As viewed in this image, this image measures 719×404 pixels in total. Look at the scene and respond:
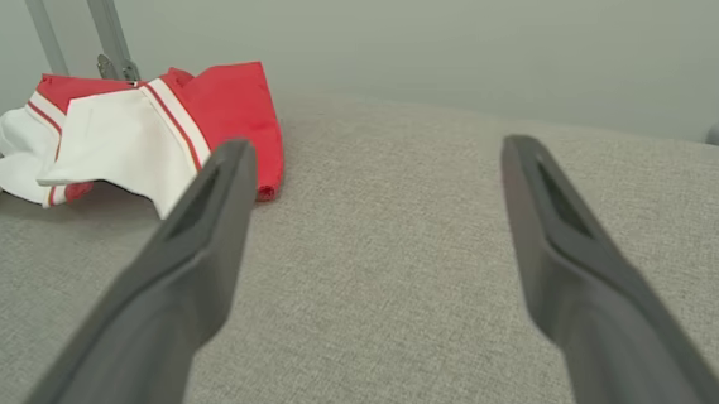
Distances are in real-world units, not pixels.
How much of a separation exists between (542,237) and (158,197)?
0.319m

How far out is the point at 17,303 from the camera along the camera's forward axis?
0.336 meters

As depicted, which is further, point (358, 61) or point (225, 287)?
point (358, 61)

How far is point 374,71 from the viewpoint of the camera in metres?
0.828

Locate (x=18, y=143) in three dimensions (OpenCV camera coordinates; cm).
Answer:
(-25.5, -4.4, 45.8)

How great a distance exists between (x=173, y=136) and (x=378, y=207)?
15.1cm

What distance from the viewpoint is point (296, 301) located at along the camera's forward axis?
308 mm

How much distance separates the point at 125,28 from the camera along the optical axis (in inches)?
39.93

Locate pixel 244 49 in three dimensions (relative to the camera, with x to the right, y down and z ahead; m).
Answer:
(-0.172, -0.230, 0.913)

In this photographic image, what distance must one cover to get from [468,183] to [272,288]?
0.137m

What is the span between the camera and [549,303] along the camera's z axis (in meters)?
0.089

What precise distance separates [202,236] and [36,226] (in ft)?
1.162

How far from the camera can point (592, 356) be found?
78mm

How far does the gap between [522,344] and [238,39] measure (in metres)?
0.757

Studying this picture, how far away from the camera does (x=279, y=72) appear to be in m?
0.902

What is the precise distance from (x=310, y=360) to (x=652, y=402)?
0.718 ft

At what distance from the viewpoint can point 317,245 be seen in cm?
34.1

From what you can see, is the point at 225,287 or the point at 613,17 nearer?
the point at 225,287

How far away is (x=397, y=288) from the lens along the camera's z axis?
0.994 feet

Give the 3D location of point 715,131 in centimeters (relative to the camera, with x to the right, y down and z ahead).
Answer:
(38.8, -7.7, 66.5)
